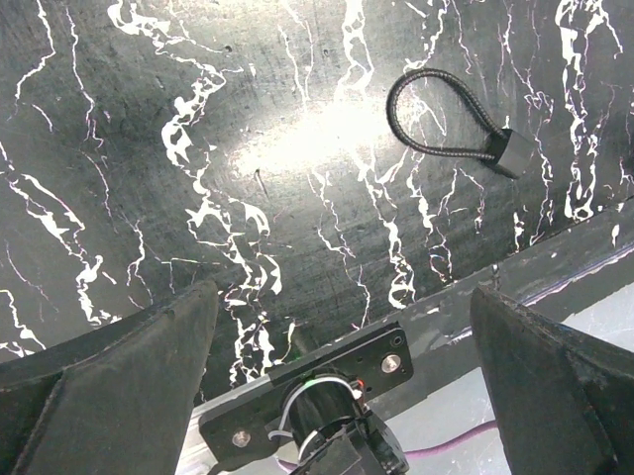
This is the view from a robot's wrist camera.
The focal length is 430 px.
(1) Camera-to-point (554, 273) range? No need to be exact. Use a full sentence.
Solution: From the lens, point (554, 273) is about 447mm away.
(2) Between point (554, 273) and point (235, 245), what's the distance? No need to be exact. Use a full sentence.
Solution: The 3D distance between point (554, 273) and point (235, 245) comes to 344mm.
(3) Kindly provide the distance between point (448, 206) and point (9, 161). No need to be exact. Use a full sentence.
Solution: Measured point to point, point (448, 206) and point (9, 161) are 311mm apart.
(4) Can you tell me whether point (132, 29) or point (236, 244) is closer to the camera? Use a full sentence.
Solution: In the comparison between point (132, 29) and point (236, 244), the closer to the camera is point (132, 29).
(5) depth from camera for point (129, 263)
No need to be exact. Use a full sentence.
Solution: Measured from the camera, point (129, 263) is 299mm away.
(6) Depth order question: does point (235, 245) come after point (448, 206) going away from the camera?
Solution: No.
(7) Please tell me the depth of point (9, 161) as seen from the camera. No need to be exact. Use a full sentence.
Solution: The estimated depth of point (9, 161) from the camera is 257mm.
(8) What is the distance between point (236, 244) and point (132, 29), measured point to point? No need to be exact. Use a full sentence.
Solution: A string stretched from point (236, 244) to point (132, 29) would measure 149mm.
